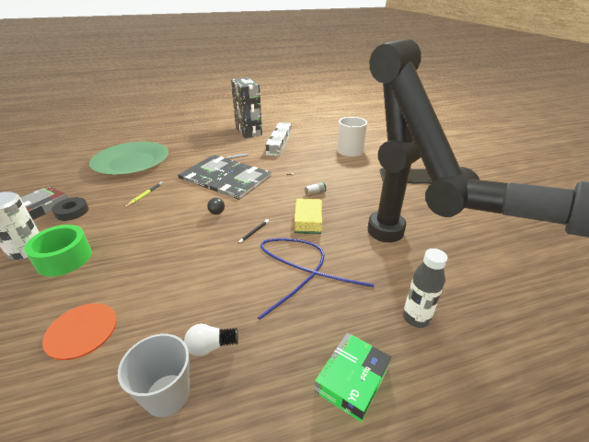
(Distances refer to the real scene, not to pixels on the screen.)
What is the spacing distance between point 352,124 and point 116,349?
0.872 m

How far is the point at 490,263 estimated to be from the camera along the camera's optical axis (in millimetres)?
679

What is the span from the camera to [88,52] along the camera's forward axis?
2.356m

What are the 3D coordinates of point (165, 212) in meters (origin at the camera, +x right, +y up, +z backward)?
(-0.305, 0.021, -0.821)

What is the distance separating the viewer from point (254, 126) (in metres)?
1.165

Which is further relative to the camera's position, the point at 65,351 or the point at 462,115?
the point at 462,115

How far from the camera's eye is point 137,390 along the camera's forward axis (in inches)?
17.48

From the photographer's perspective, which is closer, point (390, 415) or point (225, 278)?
point (390, 415)

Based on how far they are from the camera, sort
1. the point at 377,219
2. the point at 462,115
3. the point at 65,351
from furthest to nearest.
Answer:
the point at 462,115, the point at 377,219, the point at 65,351

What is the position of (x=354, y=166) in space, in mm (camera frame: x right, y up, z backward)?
(175, 159, -1011)

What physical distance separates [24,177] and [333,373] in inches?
38.96

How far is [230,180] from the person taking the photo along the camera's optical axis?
3.012 feet

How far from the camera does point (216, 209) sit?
78.9cm

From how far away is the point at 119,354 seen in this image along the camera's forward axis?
521 mm

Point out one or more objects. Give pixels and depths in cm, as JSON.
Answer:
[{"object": "book", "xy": [225, 176], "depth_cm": 93.8}, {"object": "can", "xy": [15, 226], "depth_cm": 64.8}, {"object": "box", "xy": [247, 107], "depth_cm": 111.8}]

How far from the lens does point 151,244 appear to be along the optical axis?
0.726m

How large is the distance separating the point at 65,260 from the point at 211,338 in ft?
1.145

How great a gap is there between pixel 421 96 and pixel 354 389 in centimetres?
44.1
